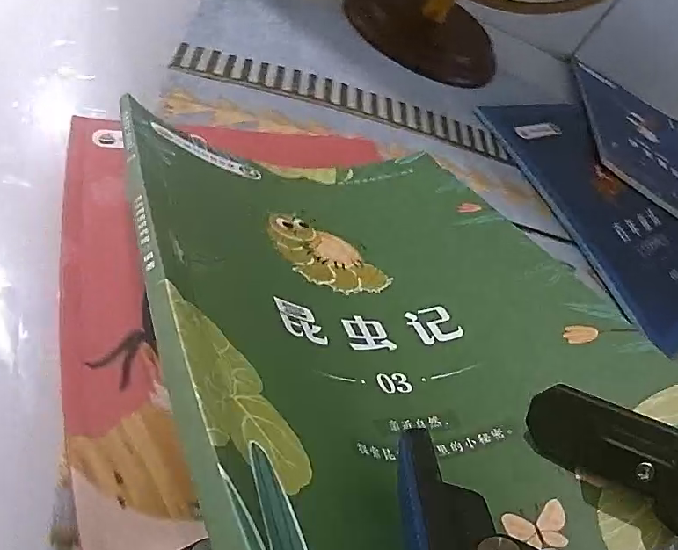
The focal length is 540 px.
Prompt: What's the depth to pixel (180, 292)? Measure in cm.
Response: Roughly 12.1 centimetres from the viewpoint.

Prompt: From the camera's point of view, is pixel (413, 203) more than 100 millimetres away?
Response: Yes

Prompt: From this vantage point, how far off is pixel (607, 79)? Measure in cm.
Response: 52.9 centimetres from the camera.

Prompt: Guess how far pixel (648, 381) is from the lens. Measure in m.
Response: Roughly 0.144 metres from the viewpoint.

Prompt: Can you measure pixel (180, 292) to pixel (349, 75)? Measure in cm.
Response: Just about 25.9 centimetres.

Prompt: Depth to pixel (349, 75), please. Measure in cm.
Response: 33.8 centimetres.

